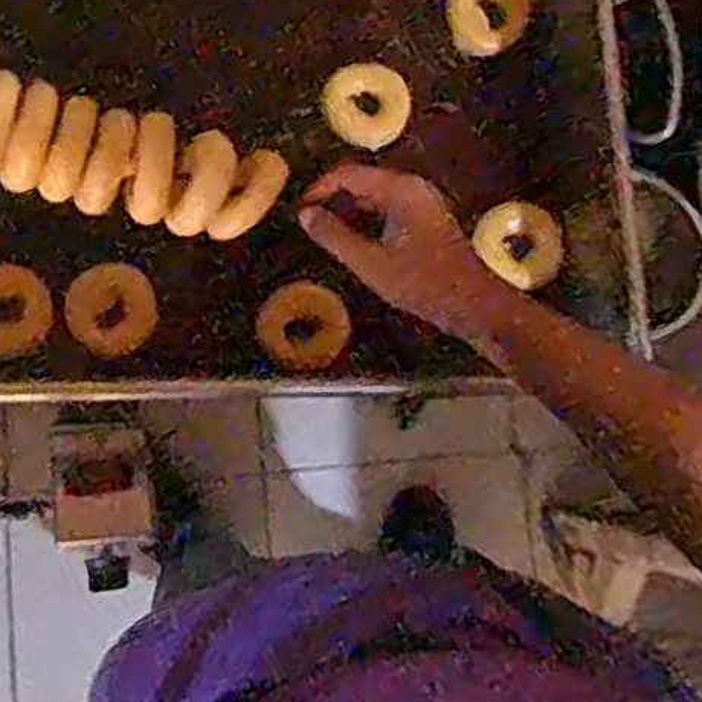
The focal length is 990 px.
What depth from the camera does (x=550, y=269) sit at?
88.5 cm

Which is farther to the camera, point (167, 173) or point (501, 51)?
point (501, 51)

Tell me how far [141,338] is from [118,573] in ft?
0.807

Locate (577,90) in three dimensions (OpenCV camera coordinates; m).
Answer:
(0.192, -0.226, 0.874)

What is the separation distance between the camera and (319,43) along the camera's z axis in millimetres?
918

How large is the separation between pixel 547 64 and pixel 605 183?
0.116m

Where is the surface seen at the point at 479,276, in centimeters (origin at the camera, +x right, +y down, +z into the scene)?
(8.4, -5.2, 69.0)

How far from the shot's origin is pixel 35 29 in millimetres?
861

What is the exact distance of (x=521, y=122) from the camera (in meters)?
0.900

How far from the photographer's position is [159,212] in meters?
0.673

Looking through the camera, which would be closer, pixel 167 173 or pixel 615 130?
pixel 167 173

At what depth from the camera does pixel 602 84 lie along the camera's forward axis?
84.5 cm

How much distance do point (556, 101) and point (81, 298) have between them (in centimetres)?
44.8

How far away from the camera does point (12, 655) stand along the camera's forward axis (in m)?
1.529

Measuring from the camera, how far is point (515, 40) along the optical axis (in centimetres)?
88.1

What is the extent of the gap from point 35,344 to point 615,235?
50.5 cm

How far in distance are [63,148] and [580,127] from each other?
46.0 centimetres

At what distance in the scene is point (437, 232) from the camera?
0.687m

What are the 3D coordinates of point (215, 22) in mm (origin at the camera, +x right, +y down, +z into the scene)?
(-126, -313, 903)

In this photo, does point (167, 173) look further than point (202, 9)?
No

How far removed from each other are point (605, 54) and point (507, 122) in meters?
0.110
